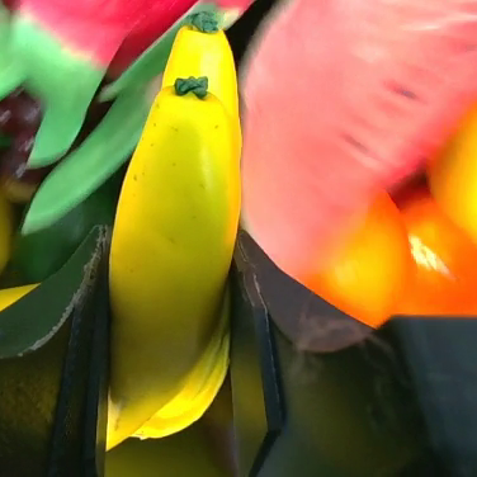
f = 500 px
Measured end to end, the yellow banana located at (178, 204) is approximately 10.1 cm.
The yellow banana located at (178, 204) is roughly 2.6 cm across.
